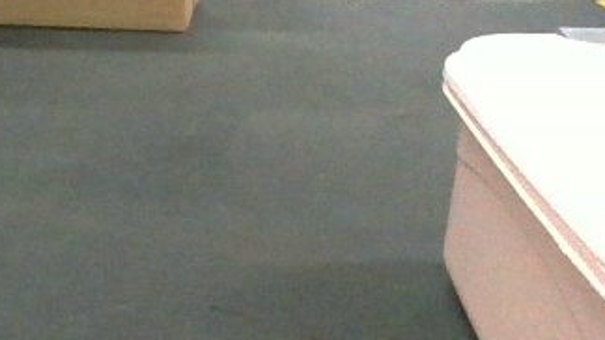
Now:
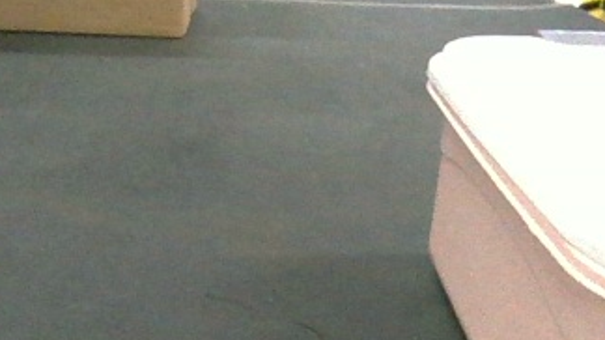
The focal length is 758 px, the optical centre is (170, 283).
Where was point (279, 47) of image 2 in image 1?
[283, 41]
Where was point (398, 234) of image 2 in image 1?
[410, 239]
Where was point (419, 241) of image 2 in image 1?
[433, 249]
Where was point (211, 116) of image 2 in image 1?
[215, 114]
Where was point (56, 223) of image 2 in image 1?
[55, 229]
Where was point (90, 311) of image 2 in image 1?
[89, 324]
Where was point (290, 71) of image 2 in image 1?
[295, 67]
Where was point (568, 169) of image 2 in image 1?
[601, 183]
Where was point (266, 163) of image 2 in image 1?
[271, 164]
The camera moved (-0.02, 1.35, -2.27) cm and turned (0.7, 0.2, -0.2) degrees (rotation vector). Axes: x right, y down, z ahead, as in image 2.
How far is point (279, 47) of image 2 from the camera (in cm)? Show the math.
Match in image 1: (283, 41)
Lens distortion: small
Corrected for the turn = (283, 41) rotated by (-0.7, -0.2, 0.2) degrees = (281, 52)
Shift in y = 52 - 47 = 5 px, too small to triangulate
Depth ~ 117.1 cm
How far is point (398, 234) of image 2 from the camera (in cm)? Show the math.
Match in image 1: (410, 239)
Lens distortion: small
Corrected for the turn = (410, 239) rotated by (-0.7, -0.2, 0.2) degrees = (407, 249)
Shift in y = 249 - 234 = 15 px
Pixels from centre = 249 - 283 = -34 px
Depth = (focal length * move down - pixels from centre * move ahead) / shift = (758 * 1.35 - (-34) * (-2.27)) / 15 = (1023.3 - 77.18) / 15 = 946.12 / 15 = 63.1 cm
